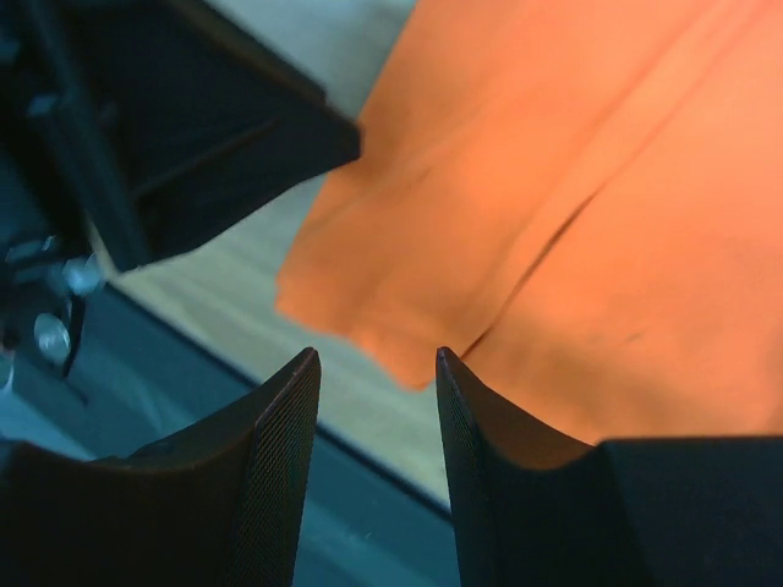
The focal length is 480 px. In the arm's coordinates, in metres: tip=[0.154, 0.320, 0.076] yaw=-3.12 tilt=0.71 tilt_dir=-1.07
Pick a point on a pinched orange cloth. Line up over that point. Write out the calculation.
Pinched orange cloth: at (558, 208)
Going straight down, the gripper lands at: (431, 310)
Offset right in the picture ≈ 0.047 m
Offset up in the picture ≈ 0.043 m
Picture right, in the arm's axes = (cos(yaw), sin(yaw)) = (cos(-3.12), sin(-3.12)) = (-1.000, -0.022)
Picture up, in the arm's axes = (-sin(yaw), cos(yaw)) = (0.022, -1.000)
Move = offset right × picture right + offset up × picture up = 0.047 × (-1.000, -0.022) + 0.043 × (0.022, -1.000) = (-0.046, -0.044) m
New position = tip + move = (0.154, 0.320) + (-0.046, -0.044) = (0.108, 0.276) m
Length of the move = √((-0.046)² + (-0.044)²) = 0.064 m
Lined up before the move (within 0.02 m)? 0.064 ≥ 0.02, so no
